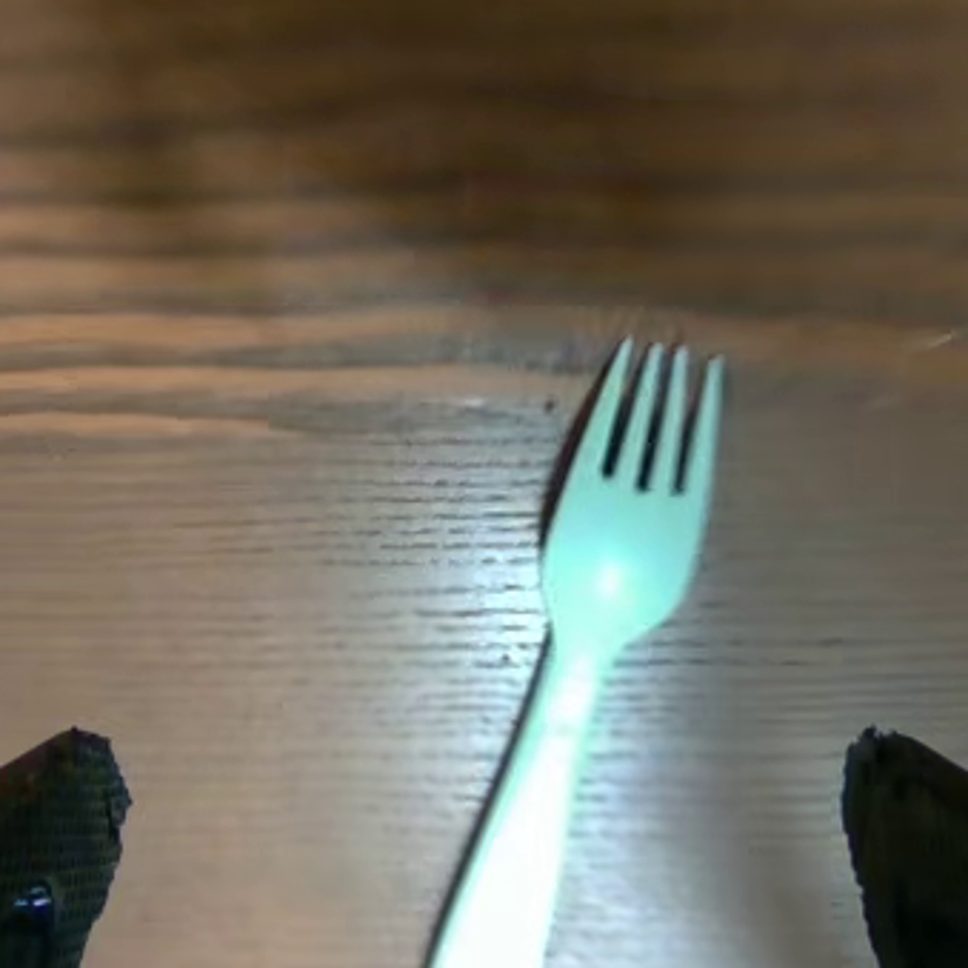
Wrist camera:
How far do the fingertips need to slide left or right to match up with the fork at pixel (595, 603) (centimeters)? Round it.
Right by 2 centimeters.
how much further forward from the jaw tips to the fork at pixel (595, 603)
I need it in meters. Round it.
0.06 meters.
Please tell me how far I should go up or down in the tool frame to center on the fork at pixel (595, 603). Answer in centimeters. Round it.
Down by 2 centimeters.
